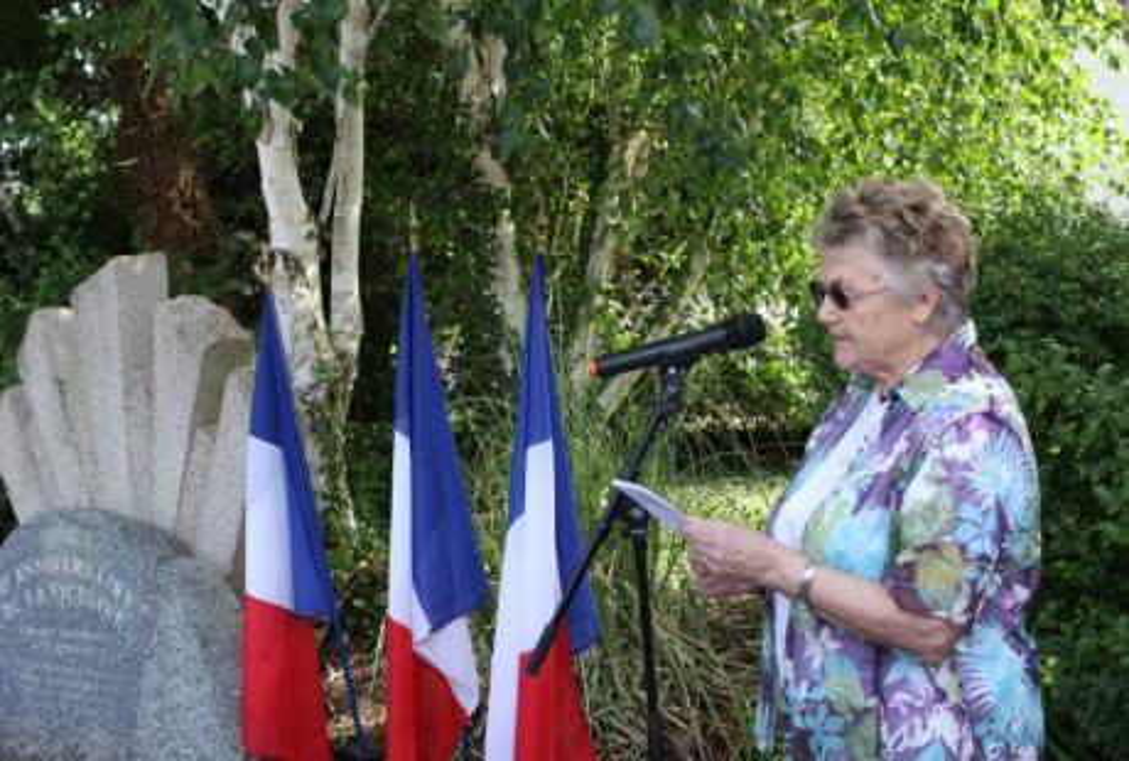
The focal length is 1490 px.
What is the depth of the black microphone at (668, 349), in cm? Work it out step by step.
Opposite edges: (593, 375), (765, 324)
Real size across the view ≈ 33.2 cm
Size in the image = √((765 − 593)² + (375 − 324)²) = 179 px
Depth = focal length × real size / size in the image = 1490 × 33.2 / 179 = 276.4 cm
